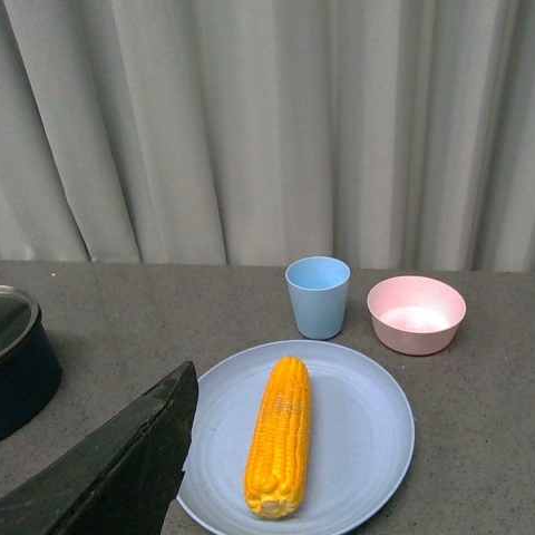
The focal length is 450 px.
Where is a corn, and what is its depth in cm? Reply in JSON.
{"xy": [275, 468], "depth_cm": 34.1}
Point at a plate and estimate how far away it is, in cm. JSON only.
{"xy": [362, 418], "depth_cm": 44.0}
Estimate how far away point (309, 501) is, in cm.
36.7
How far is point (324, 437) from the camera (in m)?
0.422
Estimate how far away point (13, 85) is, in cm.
58.6
